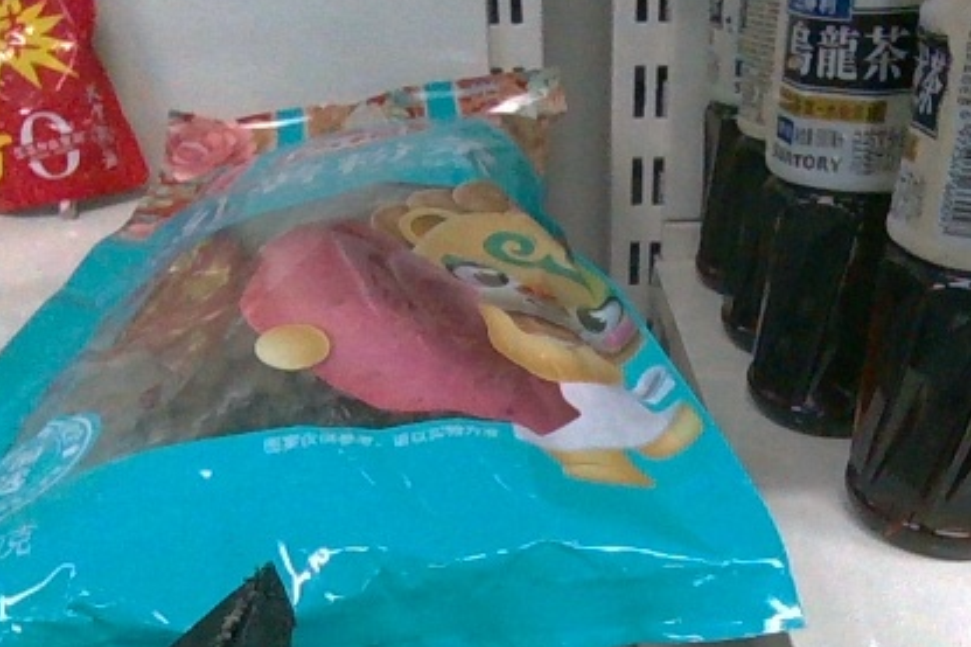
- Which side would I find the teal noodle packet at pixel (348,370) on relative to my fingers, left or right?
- left
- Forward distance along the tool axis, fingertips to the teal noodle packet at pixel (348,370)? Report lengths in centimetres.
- about 12.9 centimetres
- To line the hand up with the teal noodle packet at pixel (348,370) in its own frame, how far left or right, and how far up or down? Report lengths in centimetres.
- 6.6 centimetres left, 4.1 centimetres down
